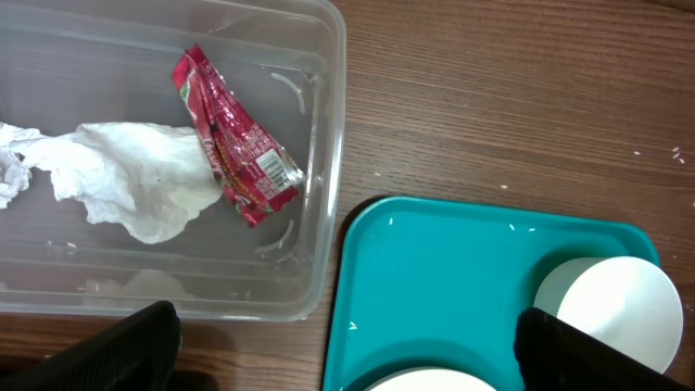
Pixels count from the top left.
Which is nearer the left edge of the frame, the cup at pixel x=609, y=294 or the red-and-white crinkled wrapper at pixel x=258, y=175? Answer: The red-and-white crinkled wrapper.
Should the gripper head left in the camera's view if it wants to get sideways closer to the cup at pixel x=609, y=294? Answer: No.
For a loop over y counting down from height-1 in top-left-origin pixel coordinates, which is reached first, the red-and-white crinkled wrapper at pixel x=258, y=175 or the cup at pixel x=609, y=294? Answer: The cup.
Suppose the gripper picks items starting from the bottom of the frame and working up. Which of the red-and-white crinkled wrapper at pixel x=258, y=175 or the cup at pixel x=609, y=294 does it pick first? Answer: The cup.
